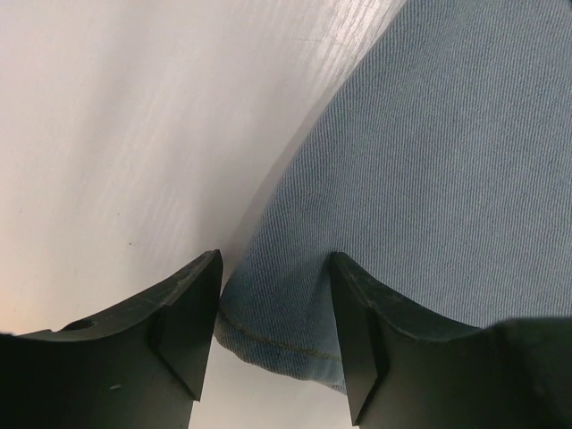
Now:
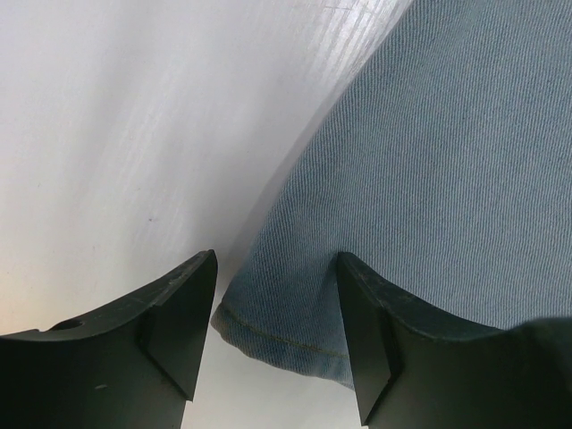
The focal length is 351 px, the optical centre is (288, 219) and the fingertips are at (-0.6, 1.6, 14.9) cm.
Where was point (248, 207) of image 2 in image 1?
[242, 210]
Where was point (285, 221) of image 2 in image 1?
[277, 223]
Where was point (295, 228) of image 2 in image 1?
[288, 230]
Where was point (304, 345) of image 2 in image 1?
[300, 348]
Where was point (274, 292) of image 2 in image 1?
[267, 295]
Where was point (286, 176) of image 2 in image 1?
[279, 178]
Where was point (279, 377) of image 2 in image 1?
[273, 381]
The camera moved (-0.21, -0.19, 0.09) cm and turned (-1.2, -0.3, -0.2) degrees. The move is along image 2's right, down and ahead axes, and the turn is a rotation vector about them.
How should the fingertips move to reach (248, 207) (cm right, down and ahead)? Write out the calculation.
In image 1: (242, 210)
Lens distortion: small
Corrected for the turn = (242, 210) rotated by (1.2, 0.3, 0.2) degrees = (244, 202)
Disparity in y = 202 − 207 = -5 px, too small to triangulate
Depth ≈ 14.2 cm
Right of the camera = (x − centre x) × depth ÷ focal length = (248 − 288) × 14.2 ÷ 351 = -1.6 cm
Down from the camera = (y − centre y) × depth ÷ focal length = (207 − 219) × 14.2 ÷ 351 = -0.5 cm
From the fingertips = (right, down, depth) − fingertips = (-1.6, -0.5, 14.2) − (-0.6, 1.6, 14.9) = (-1.0, -2.1, -0.7) cm
Would closing now pinch that exact spot? no
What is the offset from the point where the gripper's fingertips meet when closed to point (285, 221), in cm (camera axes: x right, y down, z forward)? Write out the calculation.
In image 1: (277, 223)
Lens distortion: small
Corrected for the turn = (277, 223) rotated by (1.2, 0.3, 0.2) degrees = (279, 216)
Disparity in x = 279 − 285 = -6 px, too small to triangulate
Depth ≈ 14.1 cm
Right of the camera = (x − centre x) × depth ÷ focal length = (285 − 288) × 14.1 ÷ 351 = -0.1 cm
Down from the camera = (y − centre y) × depth ÷ focal length = (221 − 219) × 14.1 ÷ 351 = 0.1 cm
From the fingertips = (right, down, depth) − fingertips = (-0.1, 0.1, 14.1) − (-0.6, 1.6, 14.9) = (0.5, -1.5, -0.8) cm
Would closing now pinch that exact spot? maybe
